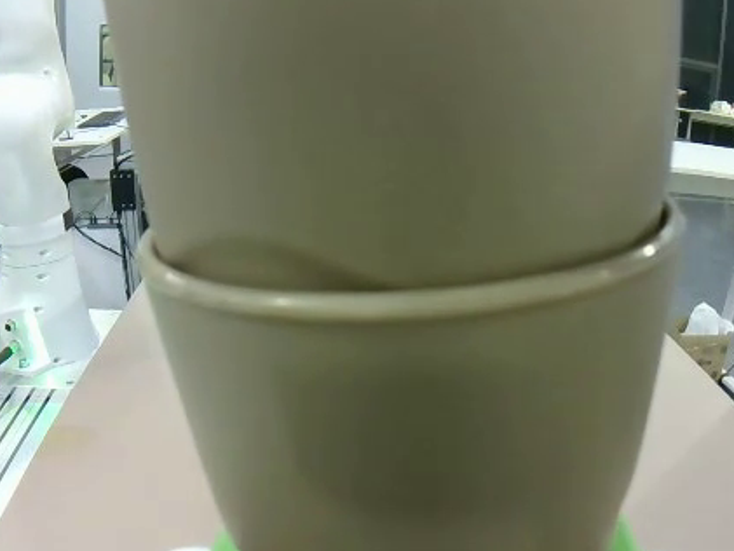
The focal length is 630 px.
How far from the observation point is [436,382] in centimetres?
6.2

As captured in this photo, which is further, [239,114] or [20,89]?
[20,89]

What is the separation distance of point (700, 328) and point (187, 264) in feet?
8.306

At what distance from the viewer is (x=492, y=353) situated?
0.199 feet

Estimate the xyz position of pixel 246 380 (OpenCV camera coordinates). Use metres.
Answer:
(-0.013, 0.012, 0.067)

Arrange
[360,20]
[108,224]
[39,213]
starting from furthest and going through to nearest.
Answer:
[108,224]
[39,213]
[360,20]

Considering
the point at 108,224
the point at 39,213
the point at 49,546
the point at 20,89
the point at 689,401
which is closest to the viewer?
the point at 49,546

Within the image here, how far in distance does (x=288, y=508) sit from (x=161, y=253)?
36 millimetres

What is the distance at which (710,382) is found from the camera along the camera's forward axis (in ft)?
1.788

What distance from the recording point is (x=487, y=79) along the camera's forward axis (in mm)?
52

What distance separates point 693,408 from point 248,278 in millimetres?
552

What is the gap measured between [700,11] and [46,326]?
7123mm

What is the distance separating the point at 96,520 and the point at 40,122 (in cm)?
51.9

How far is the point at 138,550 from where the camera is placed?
34.8 cm

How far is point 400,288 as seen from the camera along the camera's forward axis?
0.198ft

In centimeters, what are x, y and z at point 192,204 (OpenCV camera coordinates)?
(-1.8, -0.8, 6.4)

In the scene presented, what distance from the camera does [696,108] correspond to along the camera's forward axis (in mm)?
5826

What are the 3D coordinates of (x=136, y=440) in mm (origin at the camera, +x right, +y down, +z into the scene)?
(-180, 127, 452)

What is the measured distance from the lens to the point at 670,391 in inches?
21.09

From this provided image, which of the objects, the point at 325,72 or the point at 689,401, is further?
the point at 689,401

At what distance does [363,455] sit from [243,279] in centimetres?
2.3

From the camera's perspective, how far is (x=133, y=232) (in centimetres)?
243.9

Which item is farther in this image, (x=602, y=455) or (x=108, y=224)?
(x=108, y=224)
